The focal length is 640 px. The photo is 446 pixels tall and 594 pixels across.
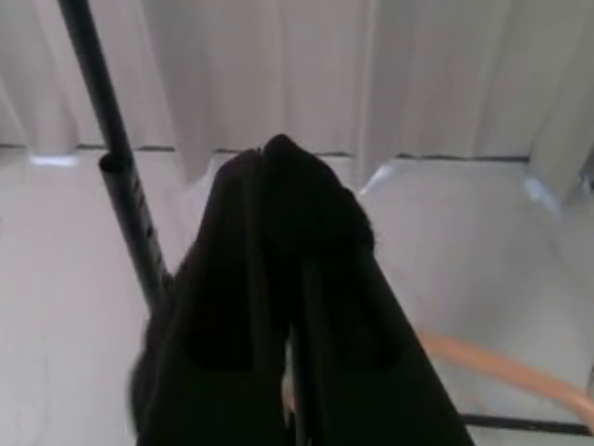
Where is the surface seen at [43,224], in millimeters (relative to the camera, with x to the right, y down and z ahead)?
(-568, 6, 1357)

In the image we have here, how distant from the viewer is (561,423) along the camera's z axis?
1150 millimetres

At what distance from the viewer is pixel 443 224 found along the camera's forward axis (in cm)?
138.2

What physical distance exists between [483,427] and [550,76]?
68.8cm

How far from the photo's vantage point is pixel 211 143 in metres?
1.44

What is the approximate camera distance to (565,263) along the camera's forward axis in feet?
4.39

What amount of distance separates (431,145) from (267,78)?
15.82 inches

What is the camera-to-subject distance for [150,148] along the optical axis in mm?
1479

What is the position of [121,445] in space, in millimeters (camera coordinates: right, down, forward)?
(-312, 394, 1106)

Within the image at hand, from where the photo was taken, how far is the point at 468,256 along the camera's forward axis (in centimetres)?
134.2

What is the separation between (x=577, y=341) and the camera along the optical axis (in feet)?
4.09

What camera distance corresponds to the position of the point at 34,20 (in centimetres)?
121.5

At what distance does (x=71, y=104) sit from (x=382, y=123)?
710mm

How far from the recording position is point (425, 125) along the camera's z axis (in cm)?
141.7

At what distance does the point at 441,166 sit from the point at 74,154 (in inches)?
33.70

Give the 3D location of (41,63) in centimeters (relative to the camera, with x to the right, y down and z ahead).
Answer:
(-56.0, -35.0, 131.0)

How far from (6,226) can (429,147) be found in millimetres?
968

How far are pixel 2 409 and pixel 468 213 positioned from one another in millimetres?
1016
